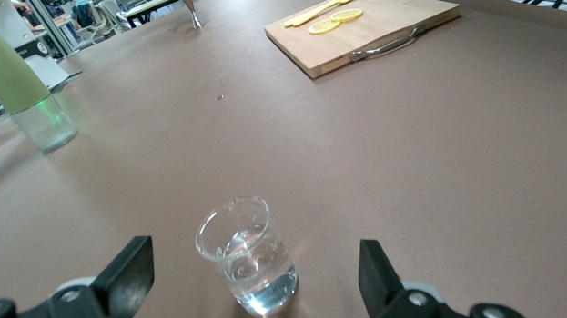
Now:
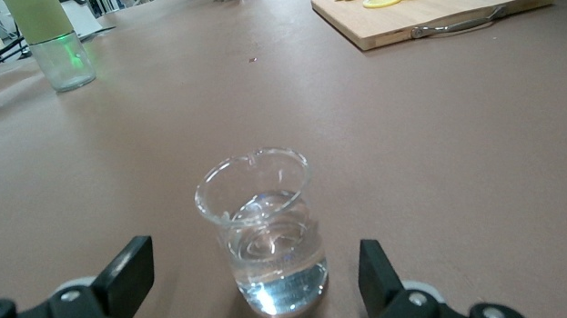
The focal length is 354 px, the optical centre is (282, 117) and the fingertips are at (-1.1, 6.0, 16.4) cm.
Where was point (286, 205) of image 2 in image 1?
[261, 235]
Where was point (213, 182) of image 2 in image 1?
[206, 230]
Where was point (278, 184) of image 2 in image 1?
[252, 221]
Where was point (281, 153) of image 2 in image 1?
[249, 199]
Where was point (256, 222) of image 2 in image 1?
[241, 254]
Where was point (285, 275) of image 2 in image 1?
[267, 284]
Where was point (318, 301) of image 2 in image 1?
[292, 298]
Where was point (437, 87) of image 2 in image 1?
[371, 109]
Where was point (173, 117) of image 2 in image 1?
[160, 164]
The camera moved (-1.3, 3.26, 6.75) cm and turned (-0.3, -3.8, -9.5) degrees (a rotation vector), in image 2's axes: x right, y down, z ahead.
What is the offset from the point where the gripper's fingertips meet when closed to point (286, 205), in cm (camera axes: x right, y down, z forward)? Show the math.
In image 1: (261, 235)
Lens distortion: small
With the camera's turn undone = (261, 235) rotated by (0.3, 3.8, 9.5) degrees = (265, 229)
Parallax in y = 229 - 205 = 24 px
Pixels from centre = 229 - 117 = 112 px
Depth = (focal length * move down - pixels from centre * move ahead) / parallax = (354 * 3.26 - 112 * 6.75) / 24 = (1154.04 - 756) / 24 = 398.04 / 24 = 16.6 cm
Right of the camera = (x - centre x) * depth / focal length = (286 - 282) * 16.6 / 354 = 0.2 cm
Down from the camera = (y - centre y) * depth / focal length = (205 - 117) * 16.6 / 354 = 4.1 cm
Offset = (right, down, depth) - fingertips = (0.2, 4.1, 16.6) - (-1.1, 6.0, 16.4) = (1.3, -1.9, 0.2) cm
Between the fingers? no
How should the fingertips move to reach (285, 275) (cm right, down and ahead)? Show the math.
In image 1: (267, 284)
Lens distortion: small
With the camera's turn undone = (267, 284) rotated by (0.3, 3.8, 9.5) degrees = (263, 278)
Parallax in x = 263 - 285 = -22 px
Pixels from centre = 263 - 282 = -19 px
Depth = (focal length * move right - pixels from centre * move ahead) / parallax = (354 * (-1.3) - (-19) * 6.75) / (-22) = (-460.2 - (-128.25)) / (-22) = -331.95 / (-22) = 15.1 cm
Right of the camera = (x - centre x) * depth / focal length = (285 - 282) * 15.1 / 354 = 0.1 cm
Down from the camera = (y - centre y) * depth / focal length = (275 - 117) * 15.1 / 354 = 6.7 cm
Offset = (right, down, depth) - fingertips = (0.1, 6.7, 15.1) - (-1.1, 6.0, 16.4) = (1.2, 0.7, -1.3) cm
Between the fingers? yes
